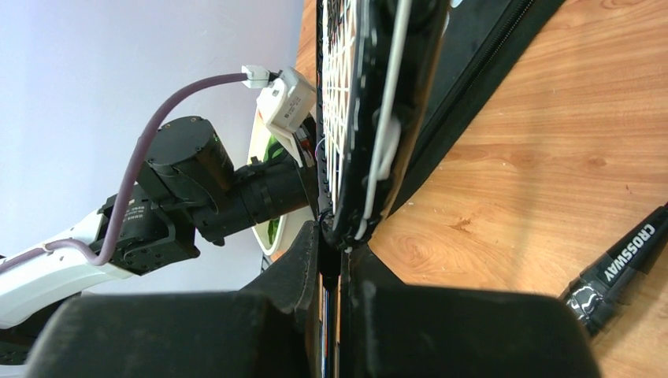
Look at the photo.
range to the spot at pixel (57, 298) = 35 cm
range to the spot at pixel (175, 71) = 77 cm
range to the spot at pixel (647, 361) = 17 cm
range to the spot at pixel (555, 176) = 22 cm
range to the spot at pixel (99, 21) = 70 cm
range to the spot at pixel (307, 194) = 30 cm
